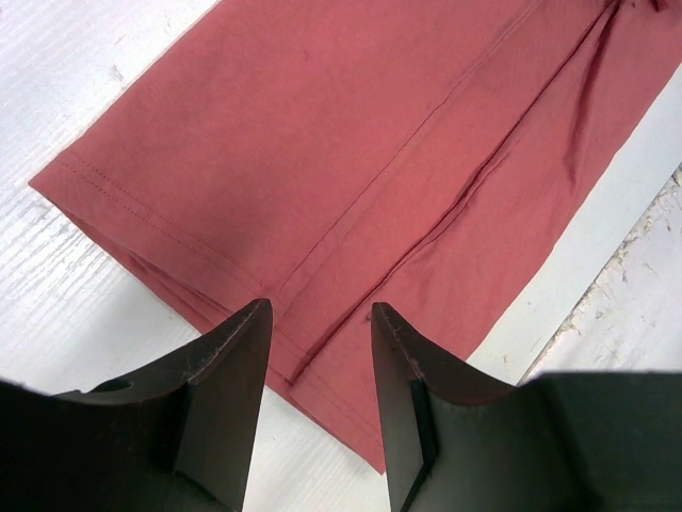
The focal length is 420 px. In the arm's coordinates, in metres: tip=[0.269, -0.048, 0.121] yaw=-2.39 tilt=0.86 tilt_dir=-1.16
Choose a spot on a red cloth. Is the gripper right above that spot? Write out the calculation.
Red cloth: pixel (327, 159)
Spot straight below the gripper: (263, 277)
Gap right in the image: about 0.039 m
Gap up in the image: about 0.071 m
Image right, in the arm's axes = (cos(yaw), sin(yaw)) = (cos(-2.39), sin(-2.39)) = (-0.731, -0.683)
Image up, in the arm's axes = (-sin(yaw), cos(yaw)) = (0.683, -0.731)
Move = gap right * image right + gap up * image up = 0.039 * (-0.731, -0.683) + 0.071 * (0.683, -0.731) = (0.020, -0.079) m
Target = tip + move = (0.269, -0.048) + (0.020, -0.079) = (0.289, -0.127) m
Distance to move = sqrt(0.020^2 + (-0.079)^2) = 0.081 m
Lined up (within 0.02 m)? 0.081 >= 0.02, so no
